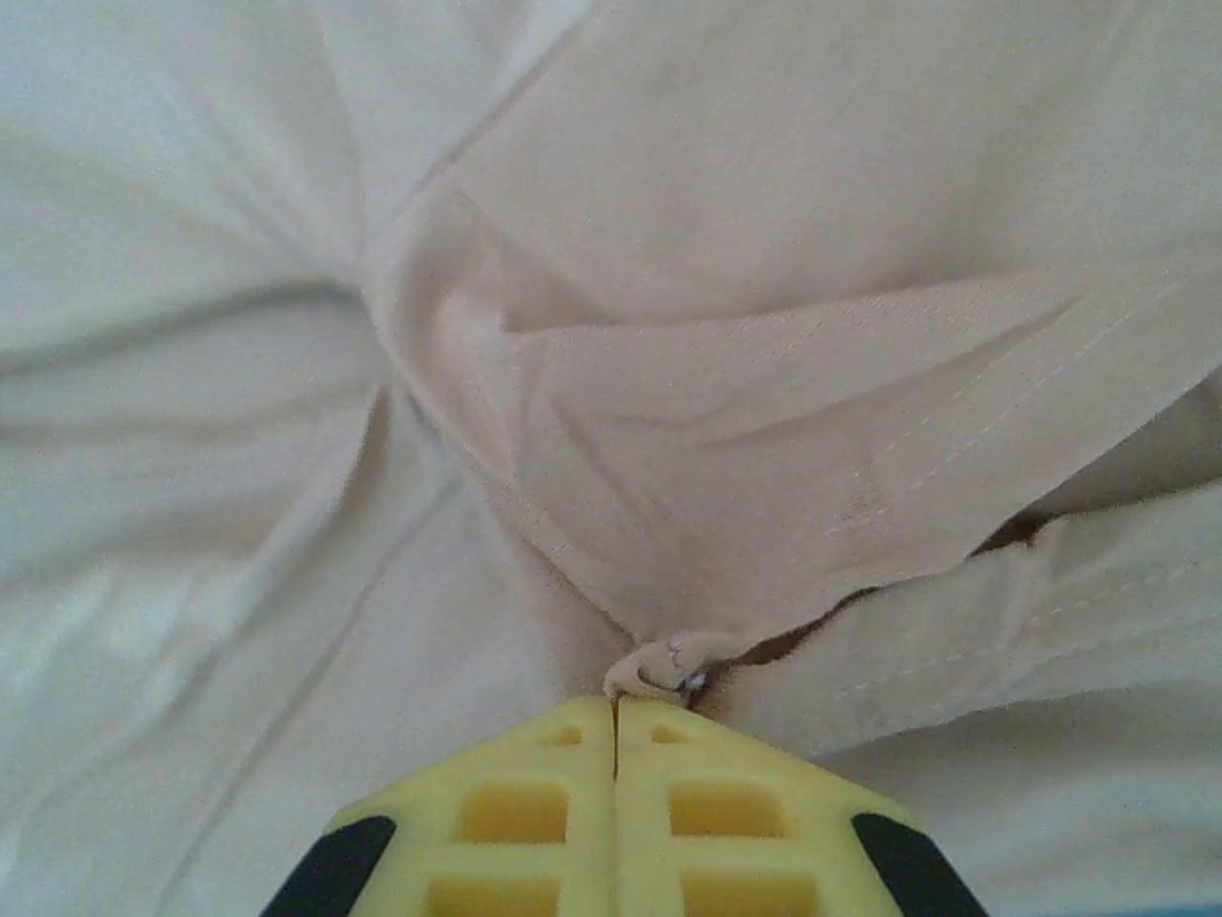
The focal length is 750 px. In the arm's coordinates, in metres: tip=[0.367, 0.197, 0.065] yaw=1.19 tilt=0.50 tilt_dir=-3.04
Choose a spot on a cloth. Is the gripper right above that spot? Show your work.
Cloth: pixel (478, 362)
Spot straight below the gripper: (658, 674)
Offset right in the image ≈ -0.038 m
Offset up in the image ≈ 0.052 m
Image right, in the arm's axes = (cos(yaw), sin(yaw)) = (cos(1.19), sin(1.19)) = (0.372, 0.928)
Image up, in the arm's axes = (-sin(yaw), cos(yaw)) = (-0.928, 0.372)
Move = offset right × image right + offset up × image up = -0.038 × (0.372, 0.928) + 0.052 × (-0.928, 0.372) = (-0.062, -0.016) m
New position = tip + move = (0.367, 0.197) + (-0.062, -0.016) = (0.305, 0.181) m
Length of the move = √((-0.062)² + (-0.016)²) = 0.064 m
Lined up (within 0.02 m)? 0.064 ≥ 0.02, so no
